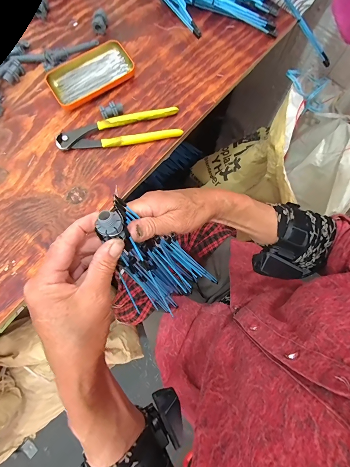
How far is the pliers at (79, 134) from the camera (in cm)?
39.6
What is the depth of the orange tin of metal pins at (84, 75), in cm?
41.4
